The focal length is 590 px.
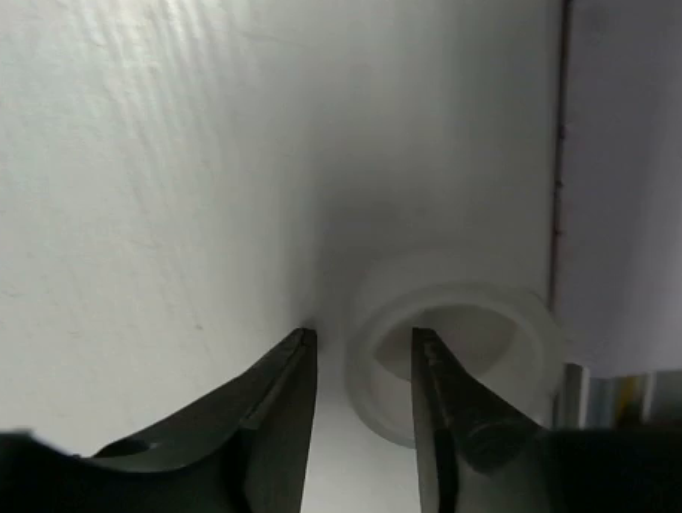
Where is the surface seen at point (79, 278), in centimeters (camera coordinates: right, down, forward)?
(-6.2, 0.5, 14.4)

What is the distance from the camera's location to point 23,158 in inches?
5.14

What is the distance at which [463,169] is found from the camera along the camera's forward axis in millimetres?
129

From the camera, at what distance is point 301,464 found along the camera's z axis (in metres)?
0.120

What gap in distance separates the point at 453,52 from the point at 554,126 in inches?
1.08

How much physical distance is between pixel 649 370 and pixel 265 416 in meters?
0.116

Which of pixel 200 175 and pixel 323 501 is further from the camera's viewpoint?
pixel 323 501

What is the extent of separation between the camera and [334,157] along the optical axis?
0.129 meters

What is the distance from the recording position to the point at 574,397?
15.9 centimetres

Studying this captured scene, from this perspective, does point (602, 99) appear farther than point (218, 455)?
Yes

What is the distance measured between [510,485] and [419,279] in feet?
0.347

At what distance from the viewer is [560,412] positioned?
0.162 metres

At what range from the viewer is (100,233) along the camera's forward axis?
138 millimetres

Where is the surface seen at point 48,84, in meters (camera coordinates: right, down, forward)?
(-0.059, -0.035, 0.123)

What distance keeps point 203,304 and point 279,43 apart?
0.213ft

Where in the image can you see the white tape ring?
[490,322]

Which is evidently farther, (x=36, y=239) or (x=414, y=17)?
(x=36, y=239)

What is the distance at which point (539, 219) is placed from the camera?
13.4 centimetres
